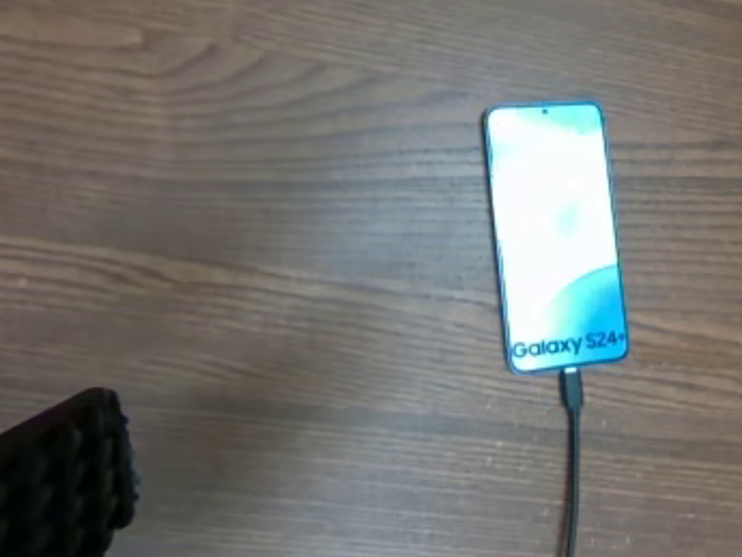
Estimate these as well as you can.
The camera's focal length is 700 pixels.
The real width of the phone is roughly 7.6 centimeters.
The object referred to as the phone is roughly 15.7 centimeters long.
